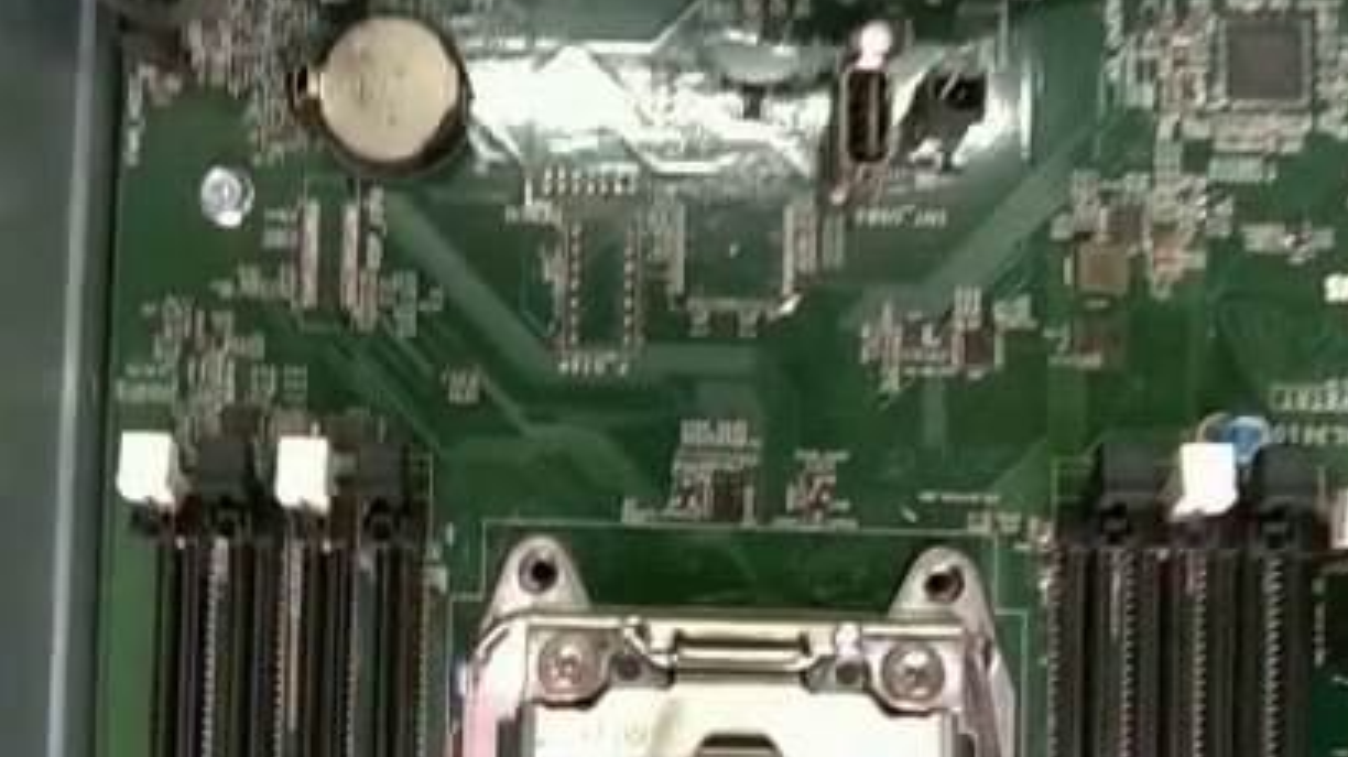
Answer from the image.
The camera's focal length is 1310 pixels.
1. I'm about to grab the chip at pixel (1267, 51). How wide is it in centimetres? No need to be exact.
Approximately 1 centimeter.
